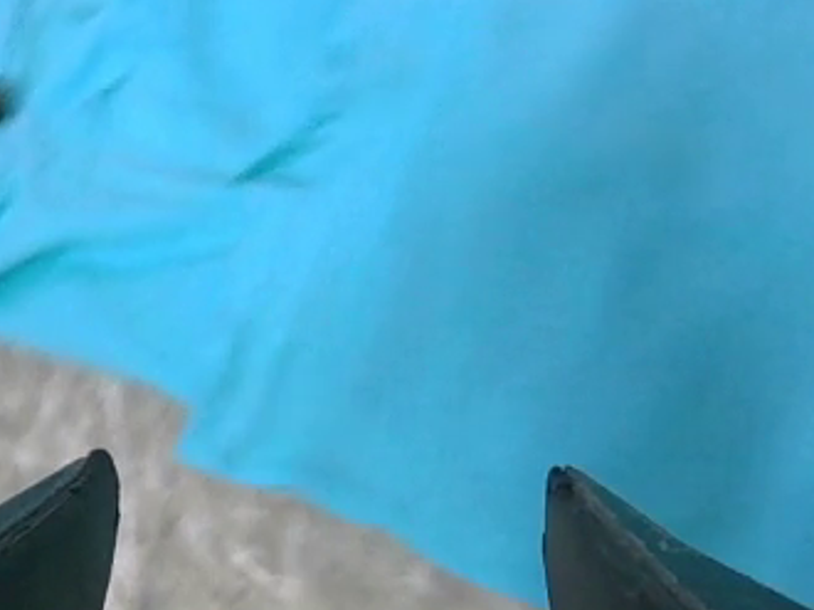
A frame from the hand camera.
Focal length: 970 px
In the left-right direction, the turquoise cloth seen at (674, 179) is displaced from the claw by 3.6in to the right.
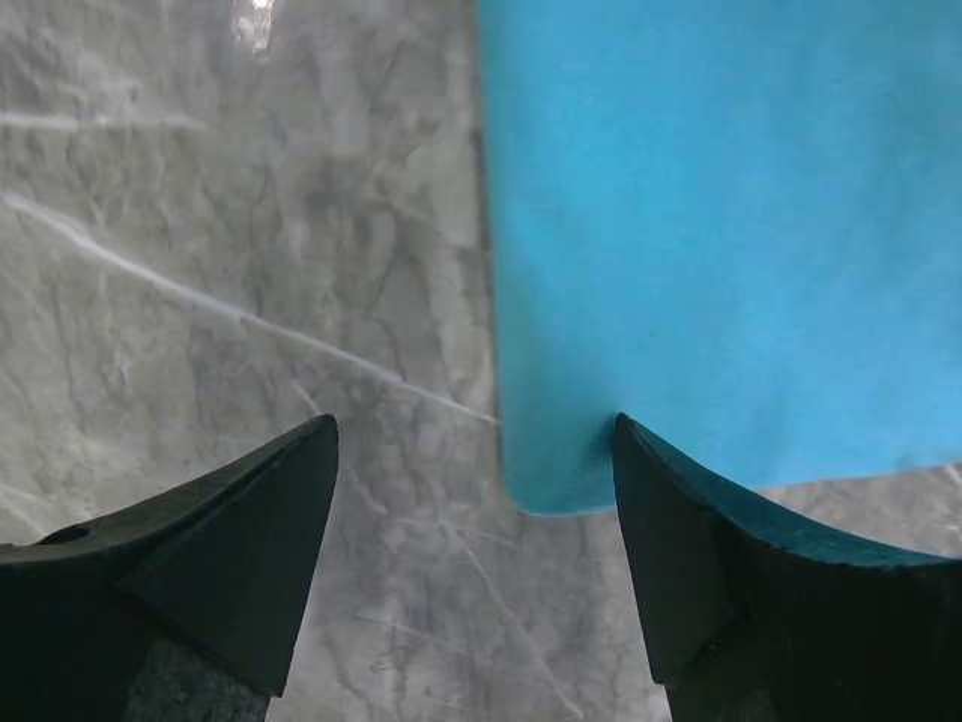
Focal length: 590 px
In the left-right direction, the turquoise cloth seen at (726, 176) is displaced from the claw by 2.4in to the right.
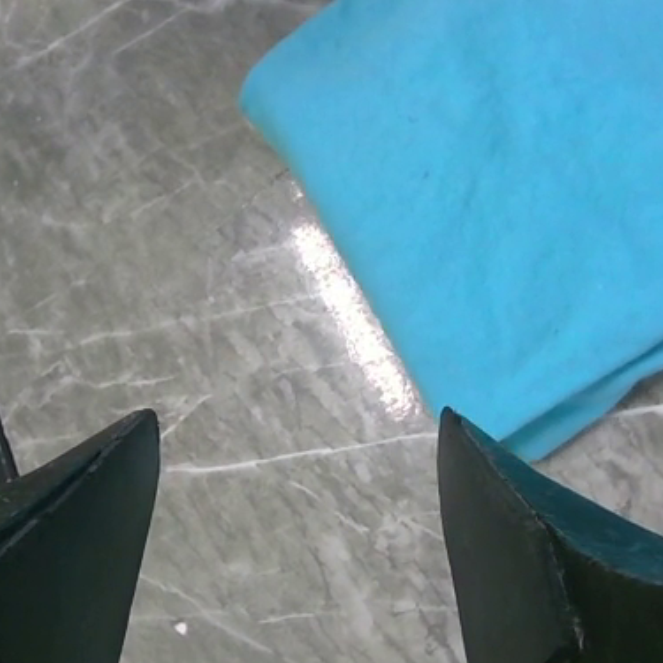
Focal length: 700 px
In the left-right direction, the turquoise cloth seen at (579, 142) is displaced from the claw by 4.3in to the right.
